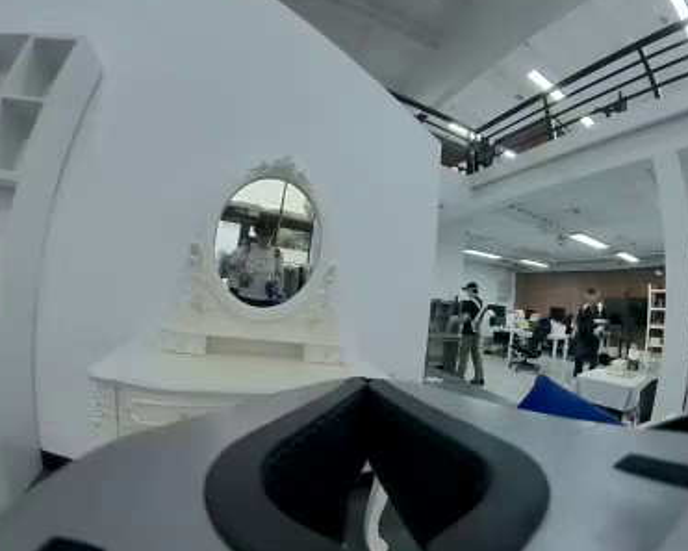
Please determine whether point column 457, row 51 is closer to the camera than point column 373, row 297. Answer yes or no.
No.

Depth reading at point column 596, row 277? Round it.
I'd say 5.0 metres.

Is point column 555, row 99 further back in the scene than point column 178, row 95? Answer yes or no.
Yes.

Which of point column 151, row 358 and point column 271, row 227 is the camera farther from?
That's point column 271, row 227.

